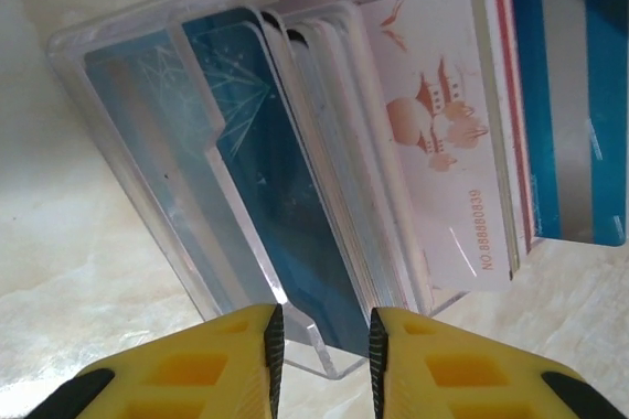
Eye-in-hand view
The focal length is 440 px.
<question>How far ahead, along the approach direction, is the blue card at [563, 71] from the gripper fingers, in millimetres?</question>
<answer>44 millimetres</answer>
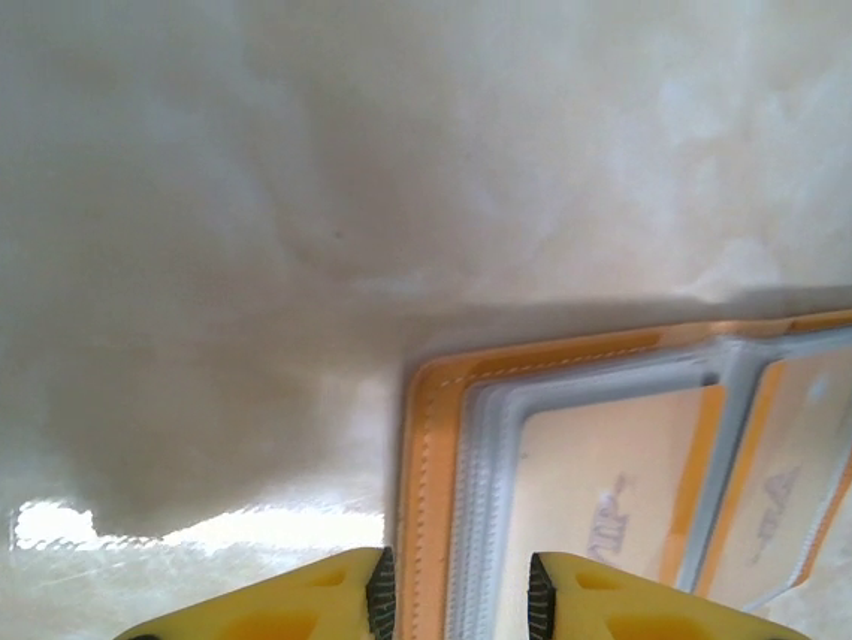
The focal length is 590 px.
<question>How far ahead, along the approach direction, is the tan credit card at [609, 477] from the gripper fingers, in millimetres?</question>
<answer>31 millimetres</answer>
